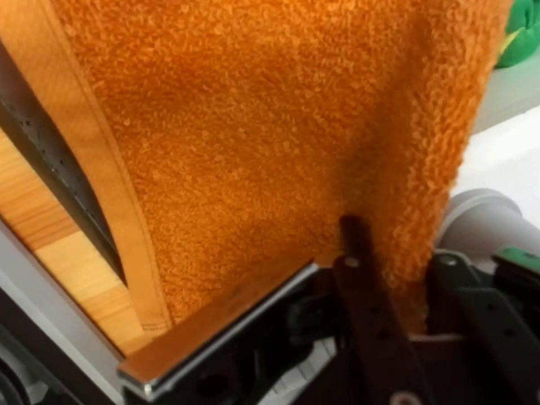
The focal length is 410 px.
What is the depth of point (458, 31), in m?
0.113
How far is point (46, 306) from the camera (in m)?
0.164
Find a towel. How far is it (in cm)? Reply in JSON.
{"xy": [284, 107], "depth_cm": 14.5}
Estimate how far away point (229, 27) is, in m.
0.132
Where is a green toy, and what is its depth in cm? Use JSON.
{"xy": [539, 16], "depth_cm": 21.6}
